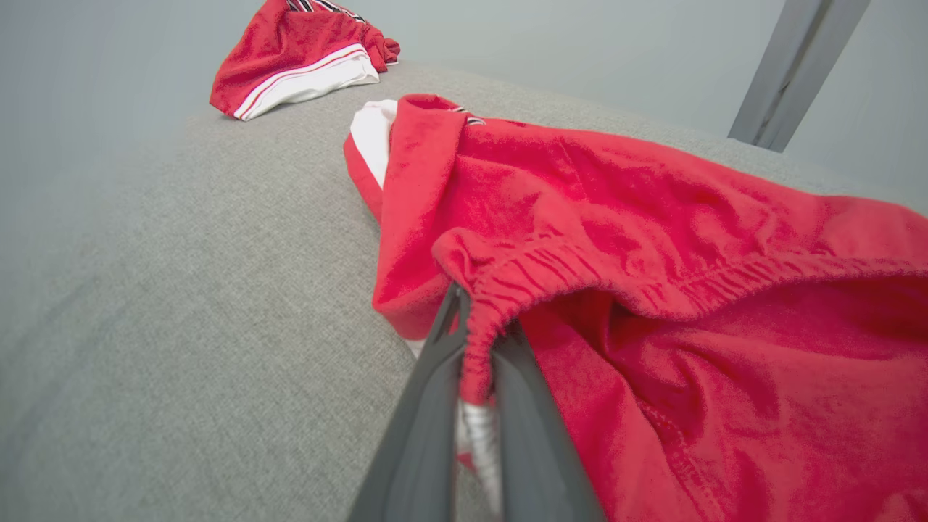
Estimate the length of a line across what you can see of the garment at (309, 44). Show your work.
Real size ≈ 18.3 cm
Endpoints: (218, 71), (373, 26)
Apparent size = √((373 - 218)² + (71 - 26)²) = 161 px
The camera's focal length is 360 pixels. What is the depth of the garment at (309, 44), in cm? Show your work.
Depth = focal length × real size / apparent size = 360 × 18.3 / 161 = 40.9 cm
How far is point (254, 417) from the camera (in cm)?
14.5
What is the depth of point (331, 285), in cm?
18.6
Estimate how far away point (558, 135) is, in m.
0.17
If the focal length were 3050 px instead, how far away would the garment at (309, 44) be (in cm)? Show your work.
Depth = focal length × real size / apparent size = 3050 × 18.3 / 161 = 346.7 cm
